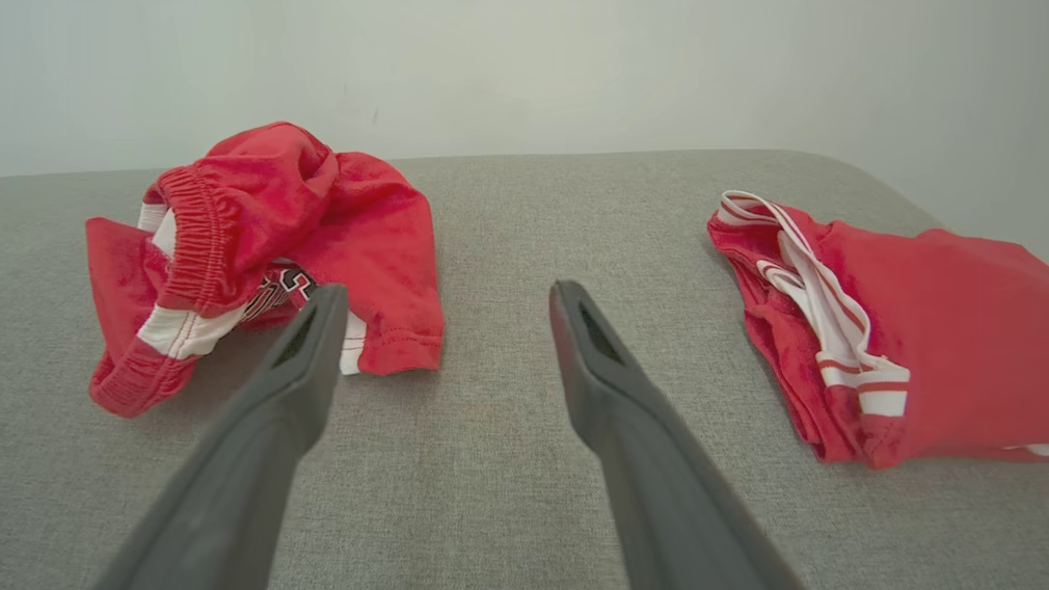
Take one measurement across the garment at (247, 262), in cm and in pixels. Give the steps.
Actual size ≈ 15.7 cm
Opposite edges: (92, 287), (433, 234)
Size in the image = √((433 - 92)² + (287 - 234)²) = 345 px
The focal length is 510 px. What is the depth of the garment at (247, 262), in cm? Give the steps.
Depth = focal length × actual size / size in the image = 510 × 15.7 / 345 = 23.2 cm
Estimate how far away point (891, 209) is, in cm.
37.7
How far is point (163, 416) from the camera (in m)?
0.242
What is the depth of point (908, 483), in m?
0.196
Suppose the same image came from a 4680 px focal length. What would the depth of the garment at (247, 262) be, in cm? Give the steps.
Depth = focal length × actual size / size in the image = 4680 × 15.7 / 345 = 213.0 cm
